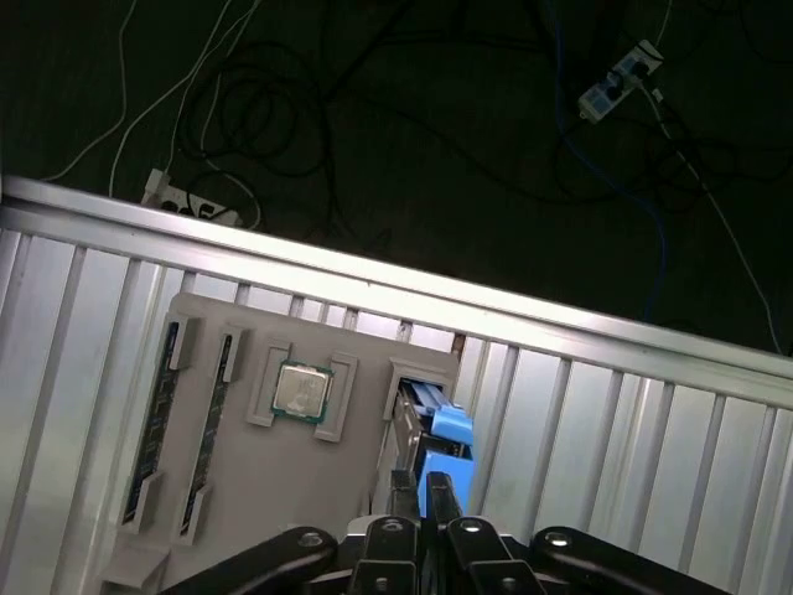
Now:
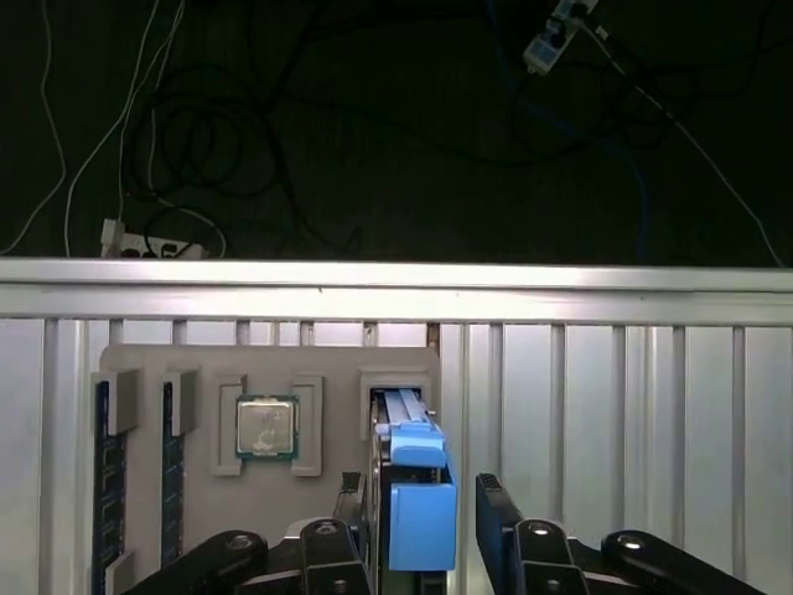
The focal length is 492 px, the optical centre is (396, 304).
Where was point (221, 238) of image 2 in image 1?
[257, 210]
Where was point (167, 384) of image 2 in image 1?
[228, 337]
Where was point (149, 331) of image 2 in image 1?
[216, 288]
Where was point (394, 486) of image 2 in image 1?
[429, 452]
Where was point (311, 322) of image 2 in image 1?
[356, 311]
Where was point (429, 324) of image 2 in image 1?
[456, 334]
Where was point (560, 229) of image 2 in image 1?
[577, 271]
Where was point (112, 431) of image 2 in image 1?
[173, 366]
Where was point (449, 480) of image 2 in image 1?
[470, 458]
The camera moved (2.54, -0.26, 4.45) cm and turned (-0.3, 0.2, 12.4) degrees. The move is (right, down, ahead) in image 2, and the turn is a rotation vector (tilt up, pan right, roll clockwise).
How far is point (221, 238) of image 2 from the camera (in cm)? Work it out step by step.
Same point in image 1: (257, 210)
Lens distortion: small
With the camera's turn undone = (257, 210) rotated by (0.3, -0.2, -12.4) degrees = (238, 240)
Shift in x = 238 - 221 = 17 px
Pixels from centre = 238 - 396 = -158 px
Depth = (focal length * move right - pixels from centre * move ahead) / shift = (492 * 2.54 - (-158) * 4.45) / 17 = (1249.68 - (-703.1)) / 17 = 1952.78 / 17 = 114.9 cm
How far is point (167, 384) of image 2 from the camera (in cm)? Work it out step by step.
Same point in image 1: (228, 337)
Lens distortion: small
With the camera's turn undone = (228, 337) rotated by (0.3, -0.2, -12.4) degrees = (237, 370)
Shift in x = 237 - 167 = 70 px
Pixels from centre = 237 - 396 = -159 px
Depth = (focal length * move right - pixels from centre * move ahead) / shift = (492 * 2.54 - (-159) * 4.45) / 70 = (1249.68 - (-707.55)) / 70 = 1957.23 / 70 = 28.0 cm
